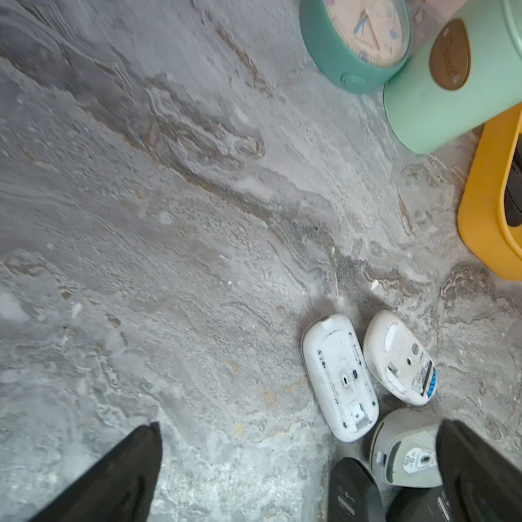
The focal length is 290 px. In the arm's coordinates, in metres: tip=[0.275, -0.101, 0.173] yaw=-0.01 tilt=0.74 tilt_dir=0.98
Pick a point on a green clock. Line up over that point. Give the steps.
Green clock: at (356, 33)
Where the gripper would land: (210, 358)
Error right in the image: about 0.125 m
Error up in the image: about 0.290 m
Image right, in the arm's axes = (cos(yaw), sin(yaw)) = (cos(-0.01), sin(-0.01)) = (1.000, -0.010)
Image up, in the arm's axes = (-sin(yaw), cos(yaw)) = (0.010, 1.000)
Move = error right * image right + error up * image up = 0.125 * (1.000, -0.010) + 0.290 * (0.010, 1.000) = (0.128, 0.289) m
New position = tip + move = (0.275, -0.101) + (0.128, 0.289) = (0.403, 0.188) m
Distance to move = sqrt(0.128^2 + 0.289^2) = 0.316 m
Lined up to begin with (within 0.02 m)? 0.316 >= 0.02, so no
